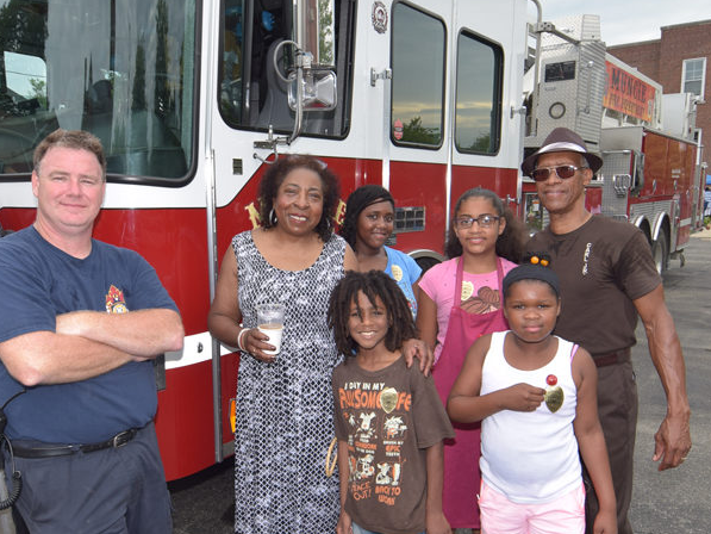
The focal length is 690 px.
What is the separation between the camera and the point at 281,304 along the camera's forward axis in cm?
234

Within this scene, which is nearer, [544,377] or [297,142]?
[544,377]

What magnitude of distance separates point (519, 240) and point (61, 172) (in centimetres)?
180

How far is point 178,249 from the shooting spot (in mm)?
2674

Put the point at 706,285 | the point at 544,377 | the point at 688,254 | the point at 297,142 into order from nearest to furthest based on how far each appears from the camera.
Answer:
1. the point at 544,377
2. the point at 297,142
3. the point at 706,285
4. the point at 688,254

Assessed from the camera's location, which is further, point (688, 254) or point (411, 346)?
point (688, 254)

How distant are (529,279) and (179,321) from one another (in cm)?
106

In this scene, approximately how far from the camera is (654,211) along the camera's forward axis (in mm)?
9814

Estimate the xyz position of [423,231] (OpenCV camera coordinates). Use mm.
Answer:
(409, -211, 4248)

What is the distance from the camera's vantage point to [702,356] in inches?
282

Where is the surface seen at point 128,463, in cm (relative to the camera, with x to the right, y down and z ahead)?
(-63, 55, 185)

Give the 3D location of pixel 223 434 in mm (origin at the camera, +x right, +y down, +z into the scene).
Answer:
(-570, 721, 2886)

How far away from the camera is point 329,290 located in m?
2.39

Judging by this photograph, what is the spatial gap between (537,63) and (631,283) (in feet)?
12.4

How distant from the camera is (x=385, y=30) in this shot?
3775 millimetres

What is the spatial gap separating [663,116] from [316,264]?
10.6 meters

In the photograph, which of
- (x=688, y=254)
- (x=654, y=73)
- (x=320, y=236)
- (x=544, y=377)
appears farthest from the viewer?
(x=654, y=73)

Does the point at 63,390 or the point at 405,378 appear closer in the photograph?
the point at 63,390

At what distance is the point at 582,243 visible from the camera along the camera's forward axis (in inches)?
92.7

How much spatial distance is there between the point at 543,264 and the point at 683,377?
1.86 ft

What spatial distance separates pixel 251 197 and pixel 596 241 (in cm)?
144

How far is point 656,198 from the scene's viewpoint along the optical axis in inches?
388

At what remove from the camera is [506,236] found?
2.84m
